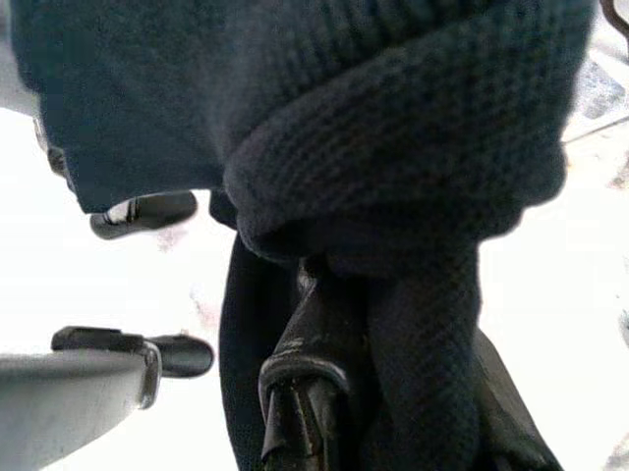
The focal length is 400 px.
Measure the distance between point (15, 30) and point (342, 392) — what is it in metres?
0.10

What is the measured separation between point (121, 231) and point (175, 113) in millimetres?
657

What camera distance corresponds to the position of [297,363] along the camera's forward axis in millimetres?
58

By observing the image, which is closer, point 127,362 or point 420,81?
point 420,81

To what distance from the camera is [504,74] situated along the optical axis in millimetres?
54

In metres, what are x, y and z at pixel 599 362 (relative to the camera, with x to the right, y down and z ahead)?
(0.513, 0.237, 0.716)

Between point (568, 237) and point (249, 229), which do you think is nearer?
point (249, 229)

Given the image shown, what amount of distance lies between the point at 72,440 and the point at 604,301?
2.831ft

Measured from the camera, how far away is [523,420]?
0.197 ft

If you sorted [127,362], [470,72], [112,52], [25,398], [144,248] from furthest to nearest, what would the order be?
[144,248]
[127,362]
[25,398]
[112,52]
[470,72]

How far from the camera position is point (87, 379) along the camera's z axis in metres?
0.27

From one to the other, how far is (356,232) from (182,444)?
26.60 inches

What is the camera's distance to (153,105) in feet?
0.30

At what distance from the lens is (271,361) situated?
6.0 cm

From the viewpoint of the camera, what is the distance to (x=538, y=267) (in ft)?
2.48

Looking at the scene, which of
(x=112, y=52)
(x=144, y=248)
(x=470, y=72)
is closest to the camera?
(x=470, y=72)

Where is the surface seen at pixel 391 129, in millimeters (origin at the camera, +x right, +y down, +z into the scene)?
(11, -15, 57)

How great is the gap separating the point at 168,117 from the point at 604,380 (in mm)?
876

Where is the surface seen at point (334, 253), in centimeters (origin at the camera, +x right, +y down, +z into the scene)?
(0.3, 0.3, 6.0)

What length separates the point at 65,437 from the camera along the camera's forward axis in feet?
0.79

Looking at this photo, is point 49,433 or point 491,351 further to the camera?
point 49,433

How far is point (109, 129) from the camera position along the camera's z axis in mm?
108

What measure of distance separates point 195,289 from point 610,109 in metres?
0.96
